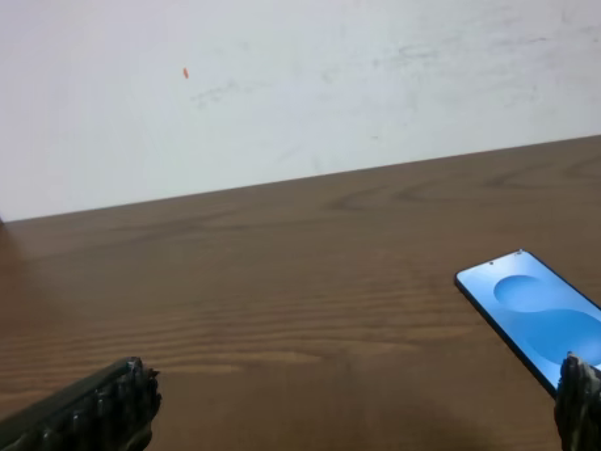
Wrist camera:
With respect to the fingers, the phone seen at 545,319 is located on the right.
The remaining forward travel before the fingers are even with the phone seen at 545,319 is one hundred eighty-two millimetres.
